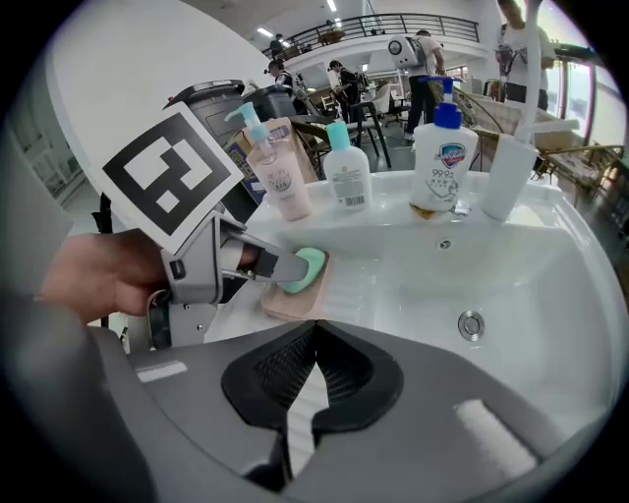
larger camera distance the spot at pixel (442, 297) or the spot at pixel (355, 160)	The spot at pixel (442, 297)
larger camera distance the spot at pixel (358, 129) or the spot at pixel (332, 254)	The spot at pixel (358, 129)
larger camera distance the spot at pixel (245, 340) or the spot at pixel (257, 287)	The spot at pixel (257, 287)
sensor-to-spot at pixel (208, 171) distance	7.3 centimeters
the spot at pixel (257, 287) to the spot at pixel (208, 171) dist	20.4 centimeters
